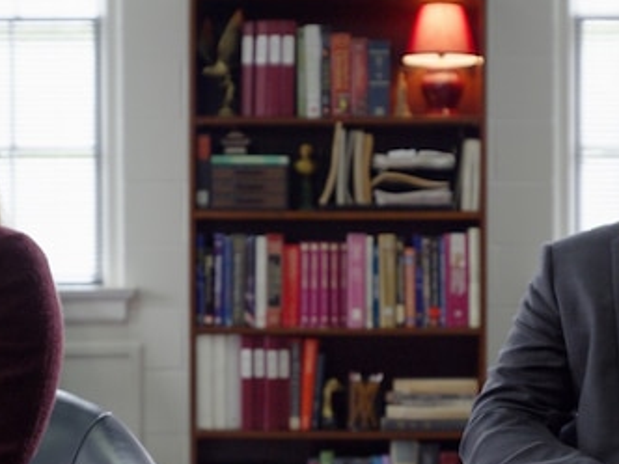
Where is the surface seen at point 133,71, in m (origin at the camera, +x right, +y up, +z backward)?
(-0.60, 0.54, -5.25)

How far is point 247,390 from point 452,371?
725mm

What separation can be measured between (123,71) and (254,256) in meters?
0.80

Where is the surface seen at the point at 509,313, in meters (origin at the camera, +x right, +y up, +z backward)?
(0.68, -0.28, -5.17)

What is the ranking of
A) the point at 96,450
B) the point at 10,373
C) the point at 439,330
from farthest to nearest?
the point at 439,330, the point at 96,450, the point at 10,373

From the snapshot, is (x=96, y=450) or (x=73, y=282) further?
(x=73, y=282)

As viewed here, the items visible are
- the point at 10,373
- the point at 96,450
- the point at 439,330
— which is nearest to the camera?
the point at 10,373

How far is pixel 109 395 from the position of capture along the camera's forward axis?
17.1 ft

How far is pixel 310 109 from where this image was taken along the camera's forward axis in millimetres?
5026

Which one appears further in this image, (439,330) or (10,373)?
(439,330)

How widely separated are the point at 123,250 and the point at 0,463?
3414mm

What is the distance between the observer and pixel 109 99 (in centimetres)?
533

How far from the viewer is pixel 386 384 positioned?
516 centimetres

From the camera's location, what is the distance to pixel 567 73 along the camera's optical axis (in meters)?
5.29

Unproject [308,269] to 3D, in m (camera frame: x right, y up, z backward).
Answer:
(0.00, -0.12, -5.02)

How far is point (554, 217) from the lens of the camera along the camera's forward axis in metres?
5.22

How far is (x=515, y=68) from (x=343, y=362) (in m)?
1.15

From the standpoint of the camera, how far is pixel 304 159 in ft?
16.6

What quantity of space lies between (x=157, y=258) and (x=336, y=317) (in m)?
0.67

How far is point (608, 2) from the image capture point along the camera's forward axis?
534 cm

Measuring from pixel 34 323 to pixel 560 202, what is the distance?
354 centimetres

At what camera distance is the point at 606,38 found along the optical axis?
534 cm

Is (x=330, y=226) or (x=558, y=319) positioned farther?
(x=330, y=226)
